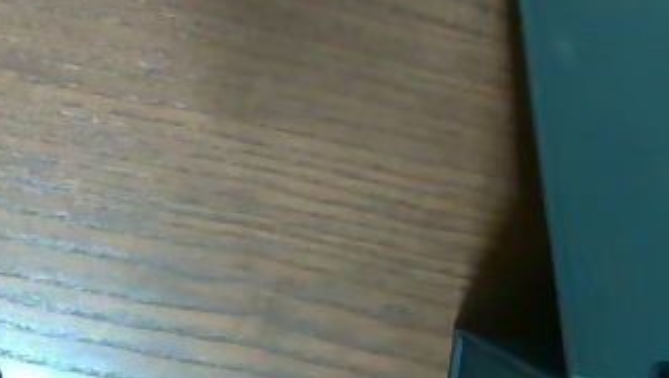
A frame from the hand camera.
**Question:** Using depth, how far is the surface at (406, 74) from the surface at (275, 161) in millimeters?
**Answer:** Measured in 3D, the distance from the surface at (406, 74) to the surface at (275, 161) is 62 mm.

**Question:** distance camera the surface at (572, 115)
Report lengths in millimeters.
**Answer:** Relative to the camera, the surface at (572, 115) sits at a depth of 240 mm.

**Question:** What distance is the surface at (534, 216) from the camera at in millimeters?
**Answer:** From the lens, the surface at (534, 216) is about 283 mm away.

